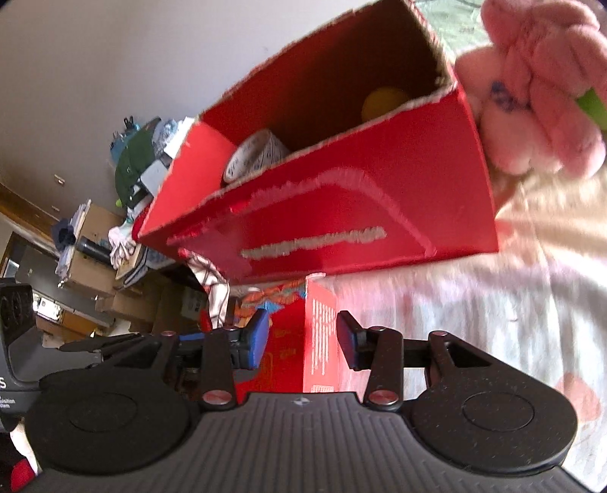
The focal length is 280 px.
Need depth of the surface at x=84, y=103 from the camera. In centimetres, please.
73
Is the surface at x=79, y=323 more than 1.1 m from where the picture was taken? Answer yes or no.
Yes.
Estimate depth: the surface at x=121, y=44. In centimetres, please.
54
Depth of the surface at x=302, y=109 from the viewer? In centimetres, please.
30
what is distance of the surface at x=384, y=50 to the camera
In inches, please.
8
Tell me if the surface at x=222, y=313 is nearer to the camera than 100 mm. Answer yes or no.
No.
